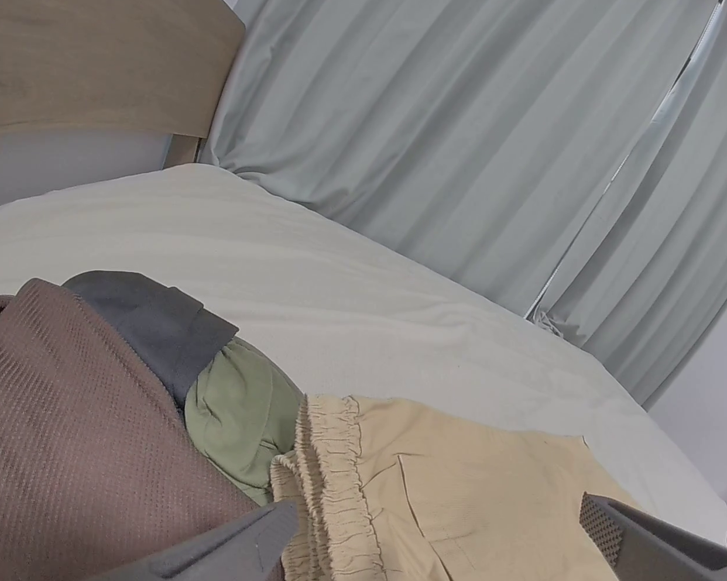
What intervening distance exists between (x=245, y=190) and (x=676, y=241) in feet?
6.147

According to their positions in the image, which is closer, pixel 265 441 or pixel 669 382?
pixel 265 441

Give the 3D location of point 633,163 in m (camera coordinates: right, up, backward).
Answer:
(1.080, 0.607, -0.941)

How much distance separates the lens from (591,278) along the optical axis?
3.766ft

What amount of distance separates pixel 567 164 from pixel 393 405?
1.227m

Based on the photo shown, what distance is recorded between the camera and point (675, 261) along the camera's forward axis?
1.064 meters

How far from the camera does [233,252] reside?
47.0cm

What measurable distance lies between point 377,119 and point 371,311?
76.0cm

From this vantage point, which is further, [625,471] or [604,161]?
[604,161]

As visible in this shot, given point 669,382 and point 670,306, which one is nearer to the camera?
point 670,306

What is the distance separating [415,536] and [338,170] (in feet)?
3.452

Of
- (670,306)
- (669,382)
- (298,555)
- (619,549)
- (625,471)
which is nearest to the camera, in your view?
(619,549)

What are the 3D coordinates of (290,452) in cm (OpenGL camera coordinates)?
(-4.7, -9.3, -16.5)

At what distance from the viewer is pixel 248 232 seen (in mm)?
575

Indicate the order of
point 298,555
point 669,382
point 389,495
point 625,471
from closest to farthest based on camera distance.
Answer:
1. point 298,555
2. point 389,495
3. point 625,471
4. point 669,382

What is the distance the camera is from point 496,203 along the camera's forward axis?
3.511 feet

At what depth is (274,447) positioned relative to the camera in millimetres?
174

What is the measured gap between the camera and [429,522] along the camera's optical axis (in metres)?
0.153

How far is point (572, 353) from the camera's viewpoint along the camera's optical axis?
1078mm

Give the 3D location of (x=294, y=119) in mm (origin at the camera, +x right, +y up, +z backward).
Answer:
(-242, 566, -977)

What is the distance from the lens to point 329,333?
1.262 feet

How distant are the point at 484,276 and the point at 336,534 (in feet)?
3.969

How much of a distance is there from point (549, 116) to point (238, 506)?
1.321 m
